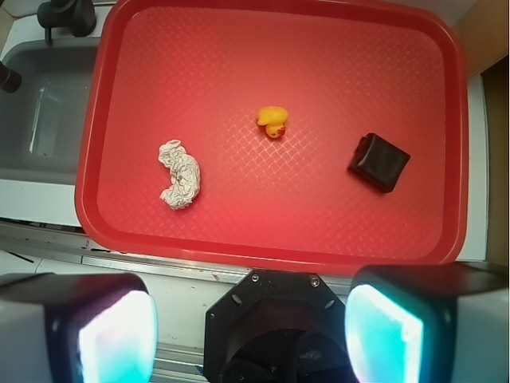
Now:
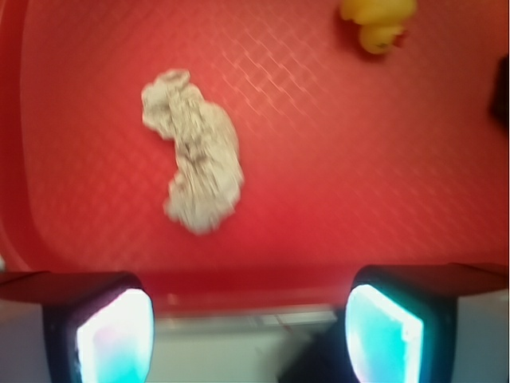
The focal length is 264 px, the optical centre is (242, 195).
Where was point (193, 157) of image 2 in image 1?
[177, 177]
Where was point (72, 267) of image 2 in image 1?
[110, 228]
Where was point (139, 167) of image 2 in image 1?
[154, 181]
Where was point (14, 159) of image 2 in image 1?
[95, 170]
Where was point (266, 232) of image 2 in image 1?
[211, 221]
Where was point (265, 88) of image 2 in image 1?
[219, 150]
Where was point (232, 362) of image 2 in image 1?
[184, 299]
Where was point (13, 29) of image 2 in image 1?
[105, 110]
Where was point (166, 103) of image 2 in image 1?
[168, 153]
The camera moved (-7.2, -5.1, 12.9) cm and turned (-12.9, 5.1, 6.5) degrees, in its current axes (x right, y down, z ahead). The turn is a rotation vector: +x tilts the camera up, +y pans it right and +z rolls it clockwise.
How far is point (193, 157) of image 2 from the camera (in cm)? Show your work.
Match in image 1: (177, 177)
Lens distortion: small
Corrected for the turn = (177, 177) rotated by (12.9, -5.1, -6.5) degrees = (143, 124)
Shift in x = 143 - 193 = -50 px
Pixels from centre = 143 - 242 = -99 px
Depth = (focal length * move right - pixels from centre * move ahead) / shift = (264 * (-7.2) - (-99) * 12.9) / (-50) = (-1900.8 - (-1277.1)) / (-50) = -623.7 / (-50) = 12.5 cm
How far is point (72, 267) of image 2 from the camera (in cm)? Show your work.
Match in image 1: (110, 228)
Lens distortion: too large to triangulate
Depth by eye ~ 14.5 cm
